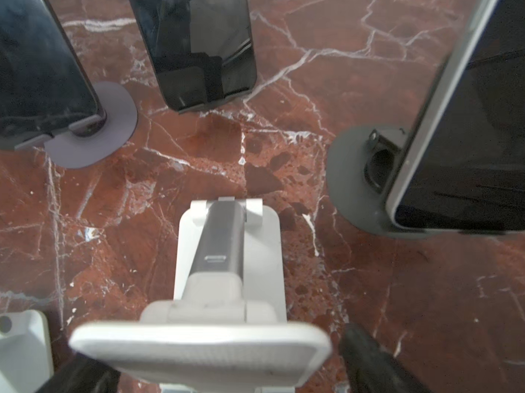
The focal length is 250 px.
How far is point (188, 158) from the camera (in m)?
0.197
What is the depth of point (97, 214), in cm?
18.6
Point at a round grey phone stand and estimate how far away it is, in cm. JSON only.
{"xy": [77, 149], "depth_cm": 21.0}
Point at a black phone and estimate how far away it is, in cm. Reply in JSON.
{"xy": [190, 7], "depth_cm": 15.7}
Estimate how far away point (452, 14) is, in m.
0.229
